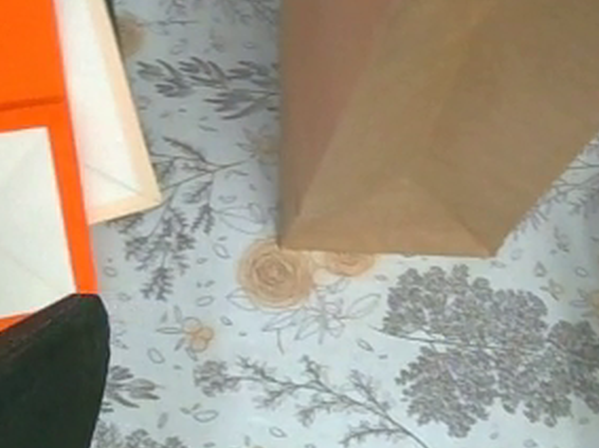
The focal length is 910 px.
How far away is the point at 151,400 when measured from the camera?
1.509 ft

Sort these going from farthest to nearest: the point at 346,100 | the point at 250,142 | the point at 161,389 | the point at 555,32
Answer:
the point at 250,142
the point at 161,389
the point at 346,100
the point at 555,32

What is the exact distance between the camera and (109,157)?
476 mm

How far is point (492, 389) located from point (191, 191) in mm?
191

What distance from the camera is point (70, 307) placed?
13.9 centimetres

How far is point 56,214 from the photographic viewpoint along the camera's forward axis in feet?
1.520

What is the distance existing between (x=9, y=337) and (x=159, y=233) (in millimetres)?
361

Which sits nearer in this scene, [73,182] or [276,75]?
[73,182]

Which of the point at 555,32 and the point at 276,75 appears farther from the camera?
the point at 276,75

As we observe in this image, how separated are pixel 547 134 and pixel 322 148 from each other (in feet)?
0.290

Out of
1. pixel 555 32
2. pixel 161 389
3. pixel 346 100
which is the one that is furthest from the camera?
pixel 161 389

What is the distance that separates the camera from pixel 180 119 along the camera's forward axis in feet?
1.655

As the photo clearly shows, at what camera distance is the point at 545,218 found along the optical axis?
0.507 meters

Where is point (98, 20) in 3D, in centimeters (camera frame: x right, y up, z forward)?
(-10.2, 10.5, 47.6)

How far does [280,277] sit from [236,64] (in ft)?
0.413

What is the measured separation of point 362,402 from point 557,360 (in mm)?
109

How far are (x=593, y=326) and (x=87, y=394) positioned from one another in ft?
1.315

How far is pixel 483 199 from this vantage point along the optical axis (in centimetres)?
43.2

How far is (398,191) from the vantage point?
440 mm

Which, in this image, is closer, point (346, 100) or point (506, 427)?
point (346, 100)

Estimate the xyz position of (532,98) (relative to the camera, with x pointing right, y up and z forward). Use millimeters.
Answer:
(88, 47, 333)

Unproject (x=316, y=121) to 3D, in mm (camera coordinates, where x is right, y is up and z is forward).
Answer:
(8, 42, 367)

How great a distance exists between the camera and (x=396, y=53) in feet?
0.947
